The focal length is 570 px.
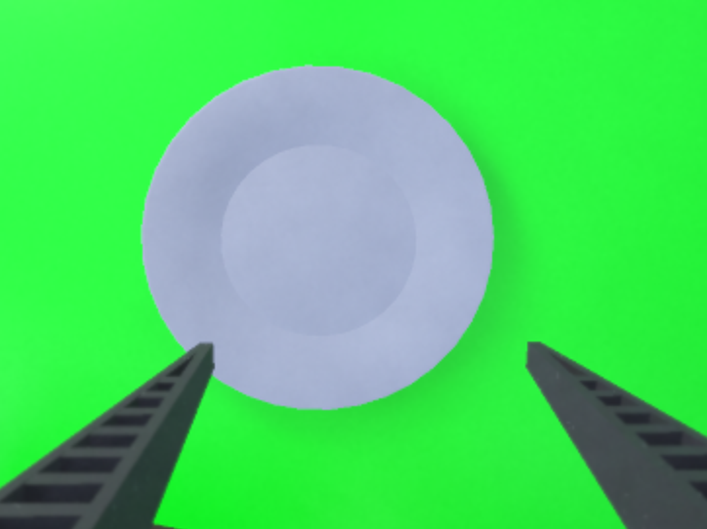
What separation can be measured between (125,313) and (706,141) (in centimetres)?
47.8

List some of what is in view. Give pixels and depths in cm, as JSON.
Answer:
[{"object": "plate", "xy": [317, 237], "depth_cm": 44.3}]

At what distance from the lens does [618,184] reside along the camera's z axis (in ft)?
1.473

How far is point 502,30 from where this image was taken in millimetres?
416

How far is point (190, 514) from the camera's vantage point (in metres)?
0.502

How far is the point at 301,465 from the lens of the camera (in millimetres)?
496

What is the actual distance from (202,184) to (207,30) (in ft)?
0.371

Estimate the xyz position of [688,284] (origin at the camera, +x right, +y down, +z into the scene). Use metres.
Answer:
(0.274, 0.016, 0.472)

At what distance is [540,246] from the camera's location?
1.503 ft

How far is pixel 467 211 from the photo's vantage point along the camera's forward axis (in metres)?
0.432

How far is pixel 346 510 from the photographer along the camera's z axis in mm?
509

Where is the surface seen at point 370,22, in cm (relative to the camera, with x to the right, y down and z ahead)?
(1.2, -17.9, 41.0)

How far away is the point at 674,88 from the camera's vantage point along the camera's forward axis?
1.420ft
